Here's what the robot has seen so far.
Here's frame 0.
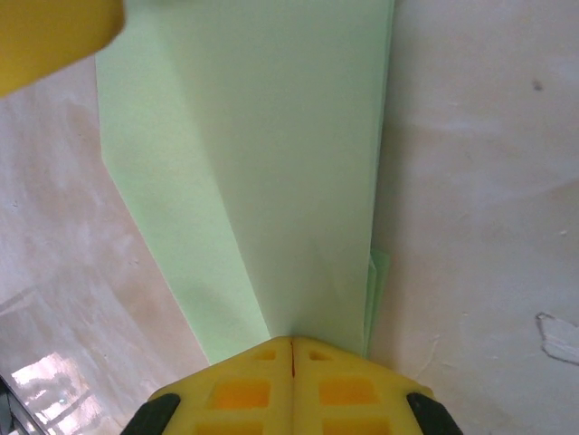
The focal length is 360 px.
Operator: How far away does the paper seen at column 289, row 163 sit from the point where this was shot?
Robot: Roughly 78 mm
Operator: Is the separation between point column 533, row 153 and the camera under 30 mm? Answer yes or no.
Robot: No
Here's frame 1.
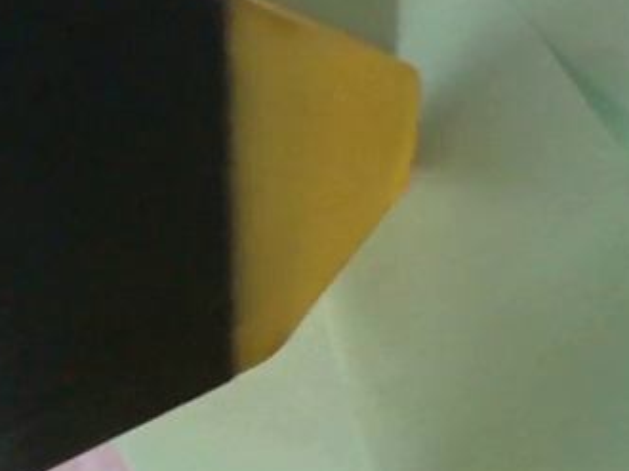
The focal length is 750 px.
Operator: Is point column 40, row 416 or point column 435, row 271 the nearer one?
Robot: Point column 40, row 416
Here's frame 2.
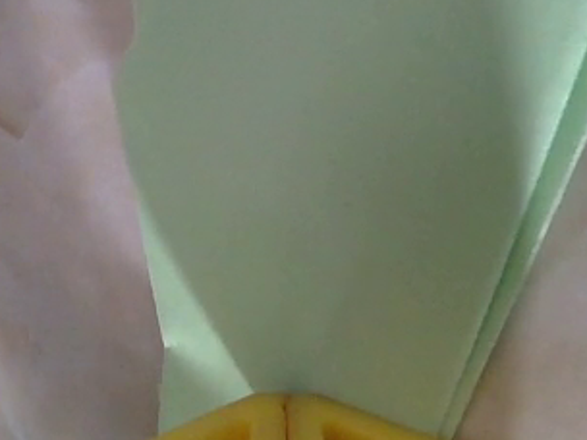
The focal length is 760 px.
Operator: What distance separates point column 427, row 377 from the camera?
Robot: Roughly 82 mm
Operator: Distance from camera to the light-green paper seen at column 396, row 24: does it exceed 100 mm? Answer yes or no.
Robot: No
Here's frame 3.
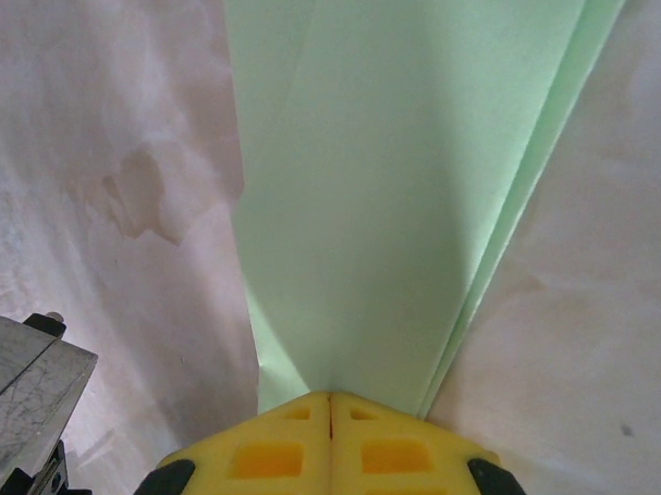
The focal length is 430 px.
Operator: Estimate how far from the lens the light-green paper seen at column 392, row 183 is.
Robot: Roughly 71 mm
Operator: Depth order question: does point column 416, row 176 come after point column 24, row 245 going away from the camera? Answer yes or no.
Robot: No
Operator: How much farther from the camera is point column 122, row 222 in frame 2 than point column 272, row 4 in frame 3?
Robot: 30 mm
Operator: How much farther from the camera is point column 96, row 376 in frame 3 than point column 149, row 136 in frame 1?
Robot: 137 mm
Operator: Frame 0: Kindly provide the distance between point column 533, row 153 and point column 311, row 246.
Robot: Roughly 45 mm
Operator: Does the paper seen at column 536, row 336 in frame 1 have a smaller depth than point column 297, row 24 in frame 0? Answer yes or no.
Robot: No
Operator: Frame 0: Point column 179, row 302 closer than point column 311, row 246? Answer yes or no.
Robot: No
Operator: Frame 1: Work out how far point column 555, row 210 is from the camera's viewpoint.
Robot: Roughly 93 mm
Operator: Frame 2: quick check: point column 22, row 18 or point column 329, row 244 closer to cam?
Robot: Point column 329, row 244
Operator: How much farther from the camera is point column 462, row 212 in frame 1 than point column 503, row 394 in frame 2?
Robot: 25 mm
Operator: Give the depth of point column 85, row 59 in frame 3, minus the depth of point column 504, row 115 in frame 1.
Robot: 36 mm
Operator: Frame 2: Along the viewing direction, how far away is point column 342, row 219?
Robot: Roughly 83 mm
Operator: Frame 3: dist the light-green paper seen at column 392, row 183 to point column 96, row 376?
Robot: Roughly 191 mm
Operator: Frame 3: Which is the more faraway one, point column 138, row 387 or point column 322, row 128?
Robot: Point column 138, row 387
